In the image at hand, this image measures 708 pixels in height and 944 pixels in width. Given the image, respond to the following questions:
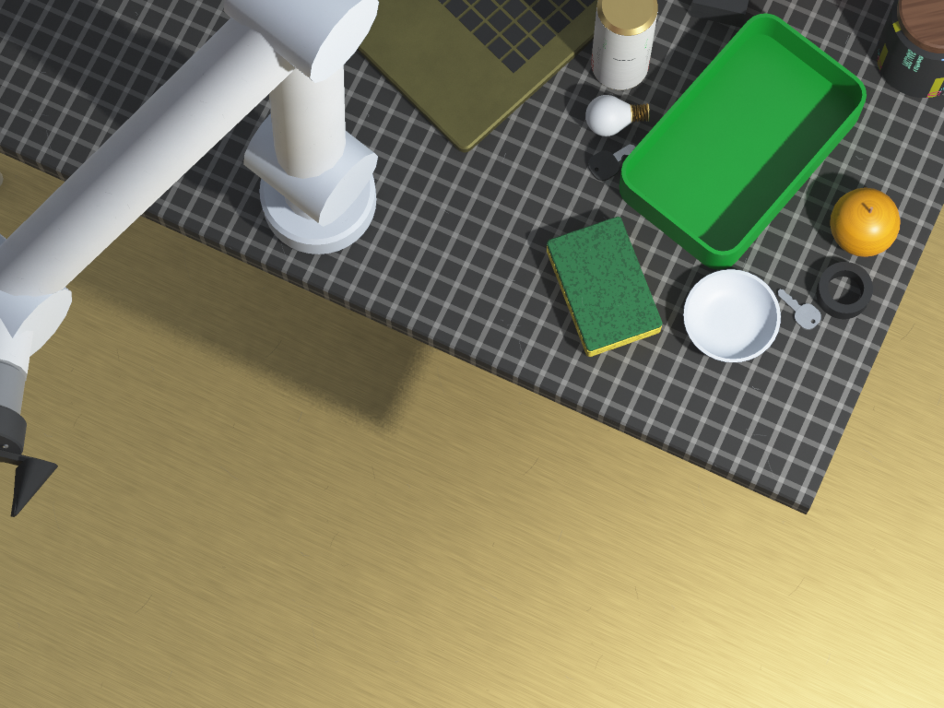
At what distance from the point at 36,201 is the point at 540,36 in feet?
3.52

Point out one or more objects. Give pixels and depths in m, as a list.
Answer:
- bowl (732,315): 2.091 m
- can (623,41): 2.042 m

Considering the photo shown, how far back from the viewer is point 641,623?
9.401ft

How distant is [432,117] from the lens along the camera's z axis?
2136 mm

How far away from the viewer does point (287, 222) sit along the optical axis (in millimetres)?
2086

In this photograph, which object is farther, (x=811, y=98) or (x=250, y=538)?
(x=250, y=538)

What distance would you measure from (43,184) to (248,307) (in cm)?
31.6

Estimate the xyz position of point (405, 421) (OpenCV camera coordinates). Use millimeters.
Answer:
(-84, 85, 2936)

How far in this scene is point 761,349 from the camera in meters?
2.06

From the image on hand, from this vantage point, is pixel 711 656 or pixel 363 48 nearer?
pixel 363 48

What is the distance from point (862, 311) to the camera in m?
2.09

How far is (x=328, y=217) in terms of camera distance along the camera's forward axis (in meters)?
2.02

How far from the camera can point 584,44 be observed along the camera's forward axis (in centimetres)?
215.5

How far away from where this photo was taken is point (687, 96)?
6.923 feet

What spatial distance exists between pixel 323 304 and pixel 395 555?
0.34 m

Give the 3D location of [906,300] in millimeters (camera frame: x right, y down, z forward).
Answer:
(552, -67, 2972)

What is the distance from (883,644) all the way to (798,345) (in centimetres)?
87.6

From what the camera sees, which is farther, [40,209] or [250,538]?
[250,538]
